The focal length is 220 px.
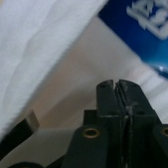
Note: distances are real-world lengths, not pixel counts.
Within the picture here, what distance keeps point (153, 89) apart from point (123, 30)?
5.0cm

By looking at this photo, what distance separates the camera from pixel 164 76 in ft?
0.396

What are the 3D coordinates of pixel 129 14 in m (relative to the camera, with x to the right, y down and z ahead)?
(0.032, -0.049, 0.149)

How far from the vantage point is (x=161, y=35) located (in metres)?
0.138

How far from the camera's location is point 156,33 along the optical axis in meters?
0.140

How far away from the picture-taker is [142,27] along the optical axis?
0.470 feet

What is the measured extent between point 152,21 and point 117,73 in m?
0.047

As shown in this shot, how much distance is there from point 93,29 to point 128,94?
70 mm

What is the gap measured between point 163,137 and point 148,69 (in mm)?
68

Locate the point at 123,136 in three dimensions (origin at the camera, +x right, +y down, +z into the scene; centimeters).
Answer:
(1.5, 2.0, 8.1)

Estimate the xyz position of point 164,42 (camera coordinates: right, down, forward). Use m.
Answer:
(0.053, -0.027, 0.137)

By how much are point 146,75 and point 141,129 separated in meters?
0.053

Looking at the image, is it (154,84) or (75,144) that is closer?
(75,144)

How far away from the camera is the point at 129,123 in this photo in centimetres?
7.9

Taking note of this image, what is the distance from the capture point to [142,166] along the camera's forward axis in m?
0.077

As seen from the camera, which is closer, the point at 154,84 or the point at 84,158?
the point at 84,158

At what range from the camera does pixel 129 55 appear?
0.133 m

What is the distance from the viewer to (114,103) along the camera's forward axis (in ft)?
0.286

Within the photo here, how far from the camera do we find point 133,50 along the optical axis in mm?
137
